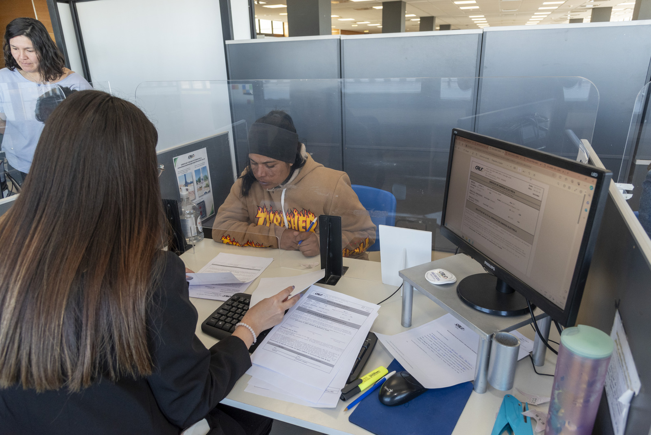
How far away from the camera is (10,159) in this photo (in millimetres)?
2447

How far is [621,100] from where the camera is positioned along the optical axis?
244 cm

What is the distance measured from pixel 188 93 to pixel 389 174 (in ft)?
3.45

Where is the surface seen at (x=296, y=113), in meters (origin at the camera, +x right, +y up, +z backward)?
(-0.12, 0.44, -1.64)

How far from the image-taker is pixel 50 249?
633 millimetres

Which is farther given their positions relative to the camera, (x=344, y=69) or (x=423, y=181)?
(x=344, y=69)

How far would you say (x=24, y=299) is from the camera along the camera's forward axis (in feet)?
2.03

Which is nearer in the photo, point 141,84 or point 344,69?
point 141,84

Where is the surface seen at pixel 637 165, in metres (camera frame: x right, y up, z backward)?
(1.95, 0.32, -2.42)

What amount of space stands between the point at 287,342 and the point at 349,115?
1233 millimetres

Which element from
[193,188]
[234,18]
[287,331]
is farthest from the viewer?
[234,18]

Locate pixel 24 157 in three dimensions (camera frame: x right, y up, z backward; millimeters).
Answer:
(-1787, 354, -2303)

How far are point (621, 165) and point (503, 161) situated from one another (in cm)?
223

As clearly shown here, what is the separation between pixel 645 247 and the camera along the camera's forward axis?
2.01 feet

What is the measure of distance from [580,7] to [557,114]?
37.4ft

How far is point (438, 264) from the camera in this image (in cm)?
108

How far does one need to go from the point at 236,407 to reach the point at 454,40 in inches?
102

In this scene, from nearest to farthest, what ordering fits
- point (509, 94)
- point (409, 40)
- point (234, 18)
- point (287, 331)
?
1. point (287, 331)
2. point (509, 94)
3. point (409, 40)
4. point (234, 18)

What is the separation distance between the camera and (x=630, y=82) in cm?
240

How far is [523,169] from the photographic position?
0.79 meters

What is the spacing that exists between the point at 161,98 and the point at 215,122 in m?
0.35

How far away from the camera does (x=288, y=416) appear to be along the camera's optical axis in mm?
804

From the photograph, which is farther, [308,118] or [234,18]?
[234,18]
